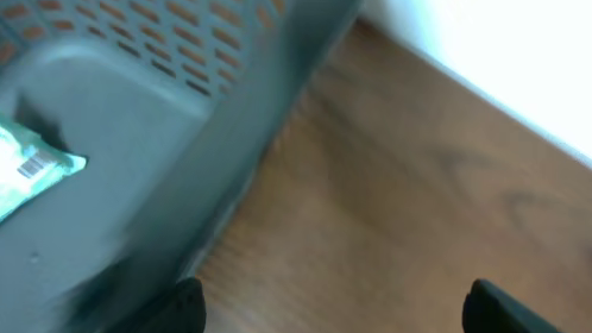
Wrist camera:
Relative to the camera, is point [16, 151] nearer than point [350, 205]?
(1) No (2) Yes
(2)
Say the depth of point [276, 315].
(1) 23.1 centimetres (2) 35.3 centimetres
(2)
Which lies at the greater depth: point [228, 58] or point [297, 14]?
(1) point [228, 58] (2) point [297, 14]
(1)
